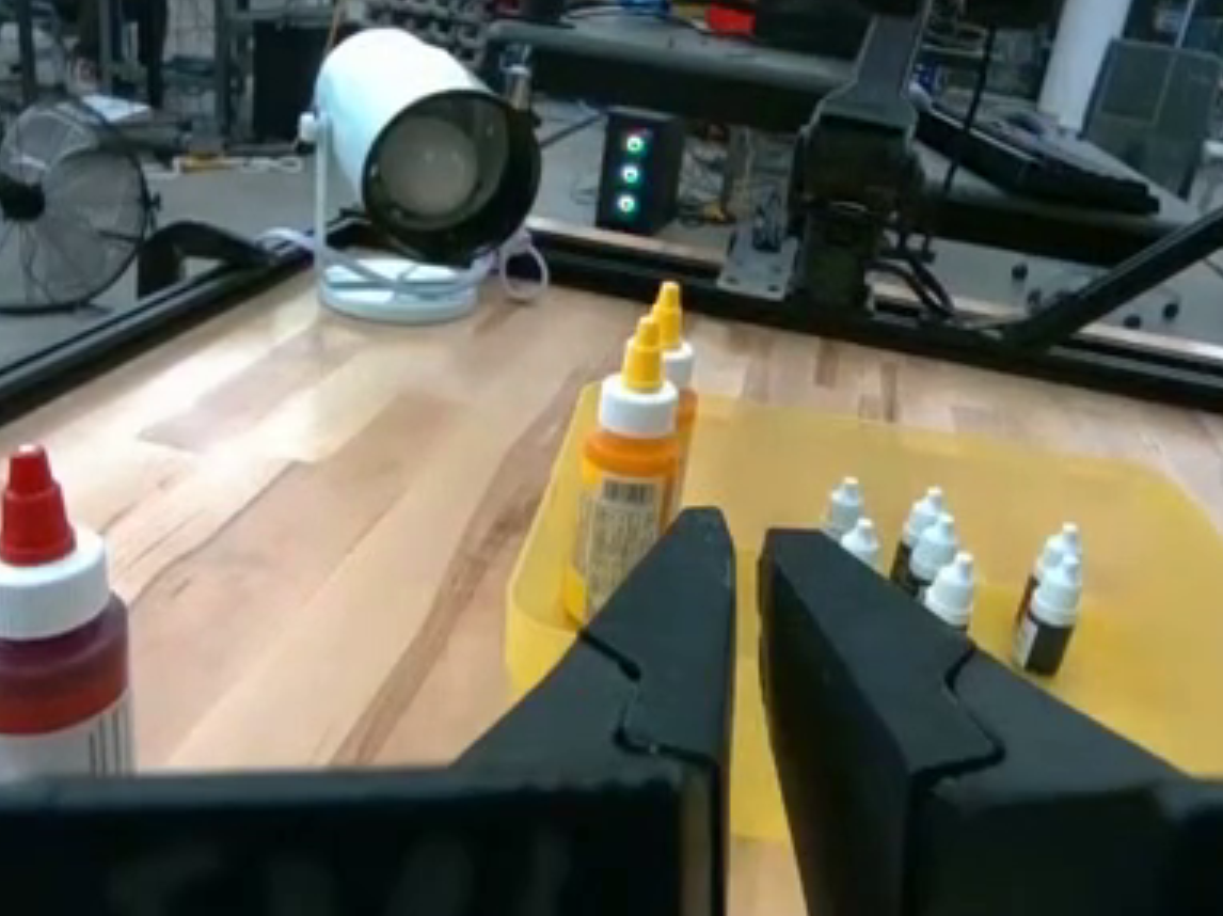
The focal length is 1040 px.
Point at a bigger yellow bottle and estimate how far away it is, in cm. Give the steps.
Position in the image: (629, 449)
Opposite edges: (580, 465), (678, 480)
Size in pixels = √((678 - 580)² + (480 - 465)²) = 99 px
Real size ≈ 3.5 cm
Distance from the camera = focal length × real size / size in pixels = 1040 × 3.5 / 99 = 36.8 cm
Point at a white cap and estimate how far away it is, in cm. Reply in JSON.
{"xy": [933, 549], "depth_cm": 40.3}
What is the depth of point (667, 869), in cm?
3.5
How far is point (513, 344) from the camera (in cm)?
63.7
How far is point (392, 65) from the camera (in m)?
0.652
